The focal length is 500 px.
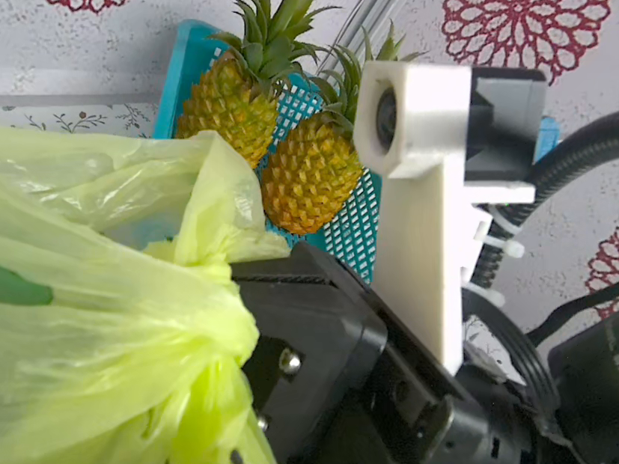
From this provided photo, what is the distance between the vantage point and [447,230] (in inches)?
5.53

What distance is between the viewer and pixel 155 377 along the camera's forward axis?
0.112 metres

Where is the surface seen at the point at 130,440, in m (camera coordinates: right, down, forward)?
(-0.040, 0.043, 0.110)

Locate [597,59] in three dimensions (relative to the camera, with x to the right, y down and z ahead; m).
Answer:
(0.346, -0.198, 0.638)

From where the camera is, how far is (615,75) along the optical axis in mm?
629

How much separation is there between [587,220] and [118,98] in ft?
1.988

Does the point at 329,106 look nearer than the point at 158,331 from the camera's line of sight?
No

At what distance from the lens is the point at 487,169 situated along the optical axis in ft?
0.467

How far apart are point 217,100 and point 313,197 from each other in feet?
0.456

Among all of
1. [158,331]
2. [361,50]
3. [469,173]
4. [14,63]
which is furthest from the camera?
[361,50]

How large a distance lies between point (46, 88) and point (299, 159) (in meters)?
0.288

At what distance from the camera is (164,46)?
1.958 ft

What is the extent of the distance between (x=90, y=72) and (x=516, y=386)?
0.540m

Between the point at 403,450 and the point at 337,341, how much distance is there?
29mm

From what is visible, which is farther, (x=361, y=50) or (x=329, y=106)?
(x=361, y=50)

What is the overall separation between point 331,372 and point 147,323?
0.172 ft

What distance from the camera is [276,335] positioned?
136 millimetres

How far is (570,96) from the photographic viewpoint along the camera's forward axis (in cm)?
66.1

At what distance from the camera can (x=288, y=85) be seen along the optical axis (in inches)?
19.75

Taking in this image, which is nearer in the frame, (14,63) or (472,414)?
(472,414)

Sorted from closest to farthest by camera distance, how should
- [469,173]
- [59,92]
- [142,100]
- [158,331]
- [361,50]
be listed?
[158,331] < [469,173] < [59,92] < [142,100] < [361,50]

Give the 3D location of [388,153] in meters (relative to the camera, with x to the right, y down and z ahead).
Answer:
(0.021, -0.021, 0.143)

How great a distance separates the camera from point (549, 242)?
0.712 meters
